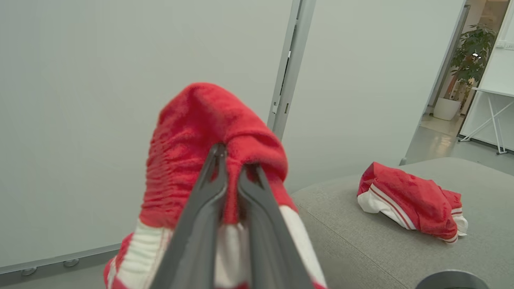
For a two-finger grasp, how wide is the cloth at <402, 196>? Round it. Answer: 0.10 m
